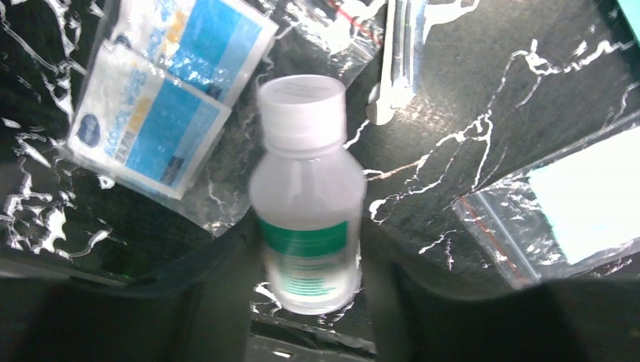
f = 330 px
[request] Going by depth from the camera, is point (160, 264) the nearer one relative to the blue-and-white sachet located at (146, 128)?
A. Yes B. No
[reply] B
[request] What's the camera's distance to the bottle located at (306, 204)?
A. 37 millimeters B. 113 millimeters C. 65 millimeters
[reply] B
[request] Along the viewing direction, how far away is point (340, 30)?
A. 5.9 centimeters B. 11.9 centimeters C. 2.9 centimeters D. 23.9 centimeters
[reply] B
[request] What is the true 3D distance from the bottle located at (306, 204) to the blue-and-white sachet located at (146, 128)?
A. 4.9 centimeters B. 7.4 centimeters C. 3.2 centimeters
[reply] B
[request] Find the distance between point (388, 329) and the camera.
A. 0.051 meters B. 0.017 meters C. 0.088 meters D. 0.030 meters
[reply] C
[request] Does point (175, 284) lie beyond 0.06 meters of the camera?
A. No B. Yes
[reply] B
